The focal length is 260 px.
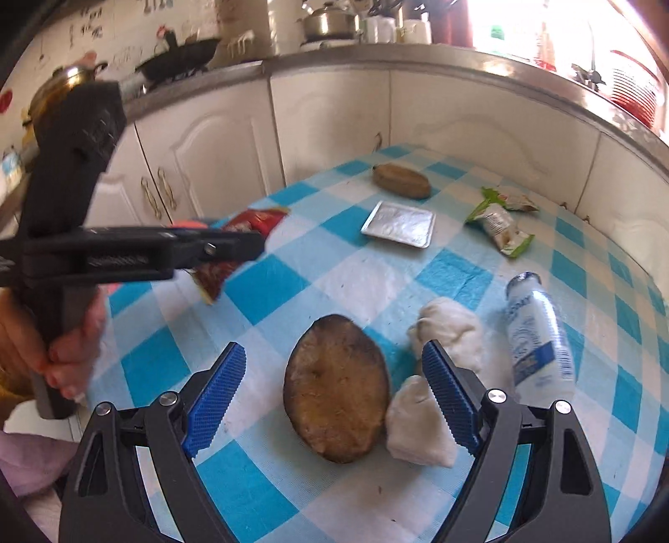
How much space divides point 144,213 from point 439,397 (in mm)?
755

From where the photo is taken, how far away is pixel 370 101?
456 mm

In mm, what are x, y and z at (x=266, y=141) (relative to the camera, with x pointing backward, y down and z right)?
(-721, -434, -224)

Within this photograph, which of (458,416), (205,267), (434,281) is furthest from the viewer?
(434,281)

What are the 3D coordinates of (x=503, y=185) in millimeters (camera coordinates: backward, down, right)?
(-339, -150, 275)

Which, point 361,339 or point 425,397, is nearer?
point 425,397

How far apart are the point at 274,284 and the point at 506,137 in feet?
1.413

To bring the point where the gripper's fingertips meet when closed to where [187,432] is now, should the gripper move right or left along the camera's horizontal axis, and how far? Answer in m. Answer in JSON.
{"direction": "left", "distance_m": 0.046}

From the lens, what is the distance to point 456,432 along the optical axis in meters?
0.069

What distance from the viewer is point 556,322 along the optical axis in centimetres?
11.7

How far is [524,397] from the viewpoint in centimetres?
10.6

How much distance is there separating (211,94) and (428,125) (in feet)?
1.838

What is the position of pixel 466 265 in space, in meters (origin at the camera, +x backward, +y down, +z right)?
(-0.212, -0.010, 0.117)

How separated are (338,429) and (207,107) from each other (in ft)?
2.489

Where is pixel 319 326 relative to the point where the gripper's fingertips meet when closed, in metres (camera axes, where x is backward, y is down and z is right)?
(-0.010, -0.010, -0.010)

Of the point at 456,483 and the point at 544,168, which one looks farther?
the point at 544,168

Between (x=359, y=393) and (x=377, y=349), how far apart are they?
0.027 m

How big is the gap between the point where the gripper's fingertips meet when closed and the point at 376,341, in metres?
0.044

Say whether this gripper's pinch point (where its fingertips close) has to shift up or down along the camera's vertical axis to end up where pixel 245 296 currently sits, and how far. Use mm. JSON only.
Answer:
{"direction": "up", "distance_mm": 21}

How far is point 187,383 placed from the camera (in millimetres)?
78

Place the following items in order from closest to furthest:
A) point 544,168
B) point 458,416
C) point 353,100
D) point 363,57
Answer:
point 458,416
point 544,168
point 363,57
point 353,100

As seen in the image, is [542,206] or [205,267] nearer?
[205,267]

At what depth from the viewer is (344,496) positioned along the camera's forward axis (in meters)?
0.097

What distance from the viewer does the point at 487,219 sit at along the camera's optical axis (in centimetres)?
22.9

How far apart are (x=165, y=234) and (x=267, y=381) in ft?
0.344

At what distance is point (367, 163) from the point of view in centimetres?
37.9

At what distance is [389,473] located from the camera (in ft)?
0.345
